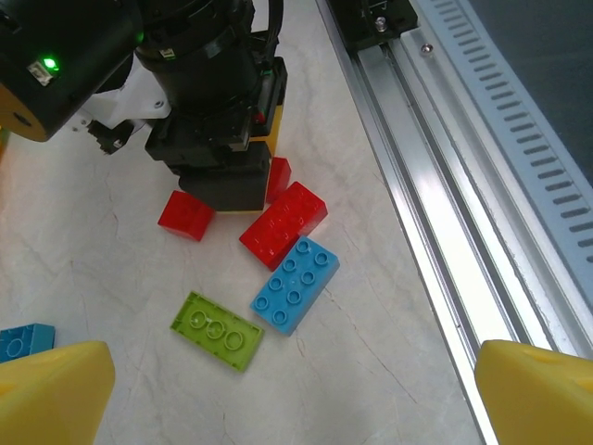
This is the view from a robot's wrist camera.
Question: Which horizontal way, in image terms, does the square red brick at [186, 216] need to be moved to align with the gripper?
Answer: Right

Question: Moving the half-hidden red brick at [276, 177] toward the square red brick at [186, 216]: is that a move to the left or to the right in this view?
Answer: Left

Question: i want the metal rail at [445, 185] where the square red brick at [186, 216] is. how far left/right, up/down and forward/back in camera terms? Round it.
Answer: Left by 20 cm, down by 2 cm and forward by 1 cm

